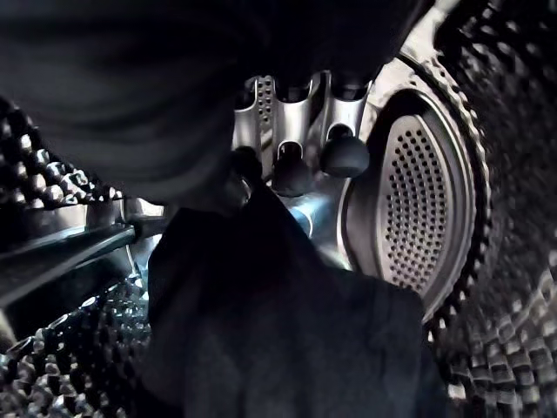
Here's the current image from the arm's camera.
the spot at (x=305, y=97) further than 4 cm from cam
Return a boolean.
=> true
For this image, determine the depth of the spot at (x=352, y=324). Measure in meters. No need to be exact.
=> 0.07 m
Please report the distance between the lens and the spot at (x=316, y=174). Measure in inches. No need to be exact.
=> 6 in
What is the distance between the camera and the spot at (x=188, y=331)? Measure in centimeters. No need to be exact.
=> 7 cm
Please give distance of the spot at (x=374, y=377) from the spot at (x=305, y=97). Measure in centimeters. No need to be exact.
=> 10 cm
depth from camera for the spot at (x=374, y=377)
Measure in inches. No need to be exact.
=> 3 in
